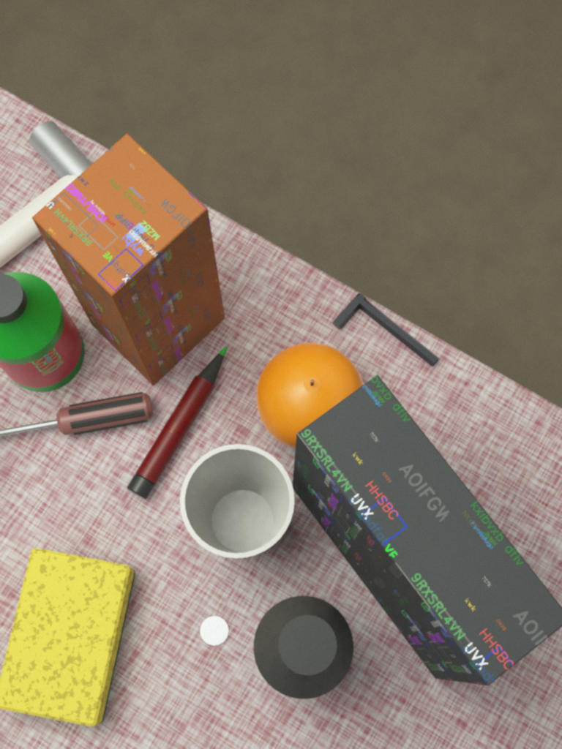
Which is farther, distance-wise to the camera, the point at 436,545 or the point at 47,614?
the point at 47,614

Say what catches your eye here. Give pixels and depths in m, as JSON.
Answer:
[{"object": "marker", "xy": [175, 428], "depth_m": 0.792}, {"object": "bottle", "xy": [303, 647], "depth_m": 0.545}]

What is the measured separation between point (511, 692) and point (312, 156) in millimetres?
1048

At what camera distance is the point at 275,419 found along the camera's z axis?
75.2cm

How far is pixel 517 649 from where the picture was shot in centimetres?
57.2

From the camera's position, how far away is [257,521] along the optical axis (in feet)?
2.585

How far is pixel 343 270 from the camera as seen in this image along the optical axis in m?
1.590

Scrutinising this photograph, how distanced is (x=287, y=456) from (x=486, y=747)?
25.2cm

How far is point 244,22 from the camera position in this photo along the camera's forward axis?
1698 millimetres

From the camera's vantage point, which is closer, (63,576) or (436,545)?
(436,545)

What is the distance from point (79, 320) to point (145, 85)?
93.3 centimetres

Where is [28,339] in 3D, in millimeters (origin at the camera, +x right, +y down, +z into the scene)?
(-171, -24, 719)

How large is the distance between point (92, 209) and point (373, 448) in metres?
0.217

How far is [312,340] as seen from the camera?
2.717 feet

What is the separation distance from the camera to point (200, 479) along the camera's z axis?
71.5cm

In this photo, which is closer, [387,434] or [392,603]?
[387,434]

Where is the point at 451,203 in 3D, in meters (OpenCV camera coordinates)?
(0.259, -0.260, 1.618)

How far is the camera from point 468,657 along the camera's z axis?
1.875ft
